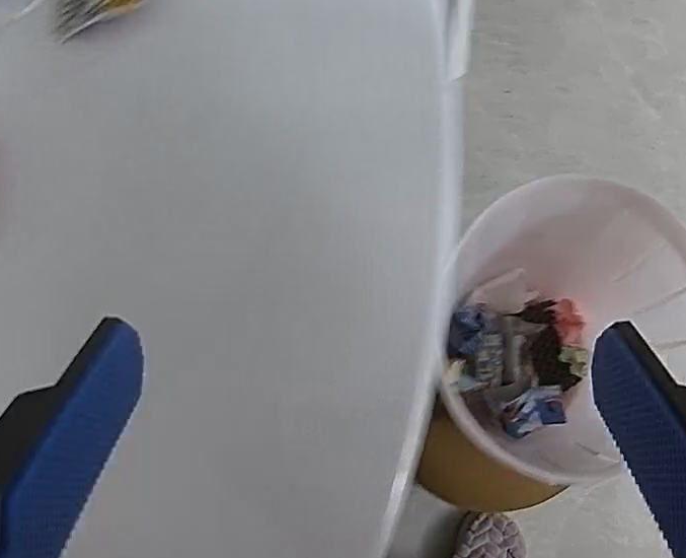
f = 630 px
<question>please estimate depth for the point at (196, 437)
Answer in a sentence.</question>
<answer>It's 23.4 cm away.</answer>
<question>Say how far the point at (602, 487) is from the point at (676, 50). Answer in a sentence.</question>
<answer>It's about 88.5 cm.</answer>
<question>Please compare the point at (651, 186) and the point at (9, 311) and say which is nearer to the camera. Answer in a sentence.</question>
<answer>The point at (9, 311) is nearer.</answer>
